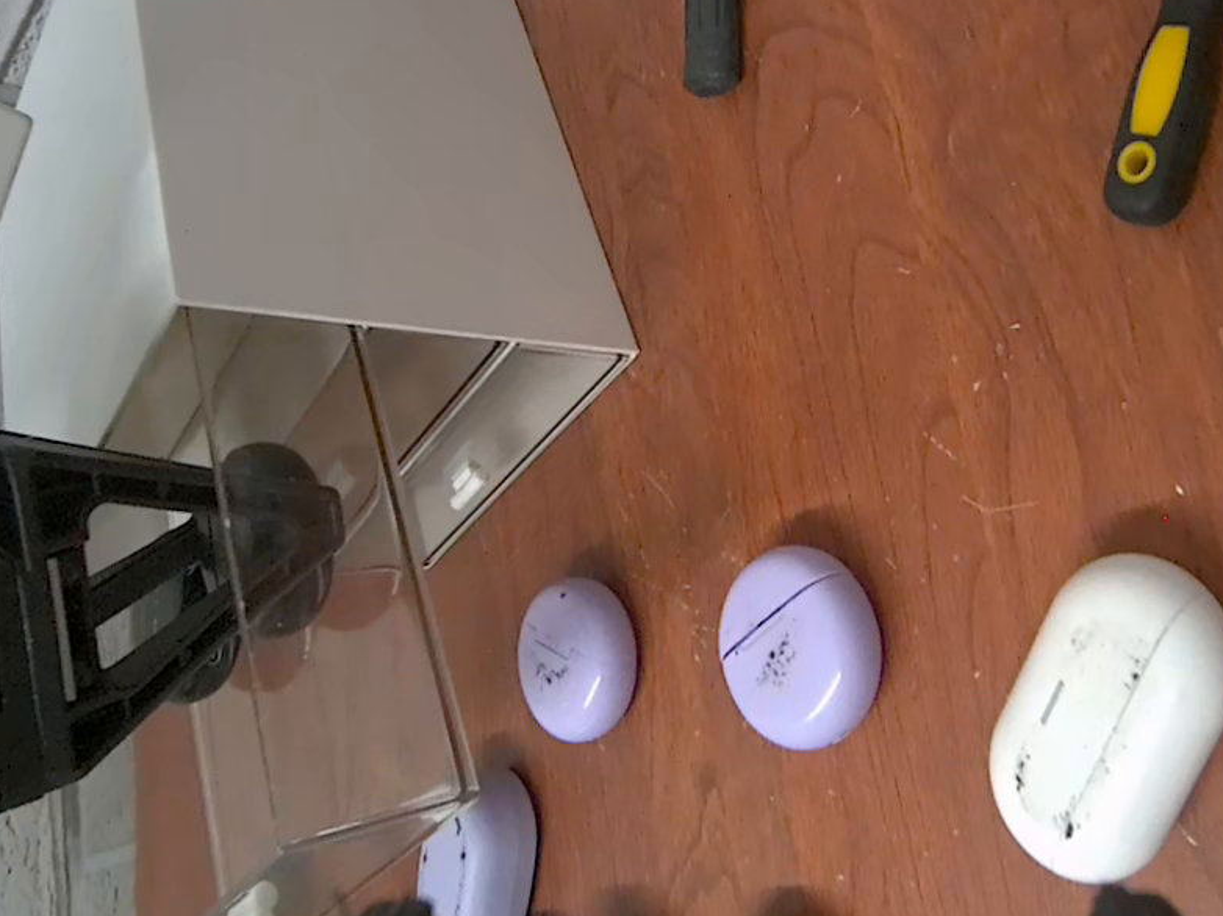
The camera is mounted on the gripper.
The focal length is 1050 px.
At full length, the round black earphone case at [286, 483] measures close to 0.048 m.
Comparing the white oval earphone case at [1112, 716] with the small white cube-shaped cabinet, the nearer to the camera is the white oval earphone case.
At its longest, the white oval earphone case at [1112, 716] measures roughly 0.065 m.
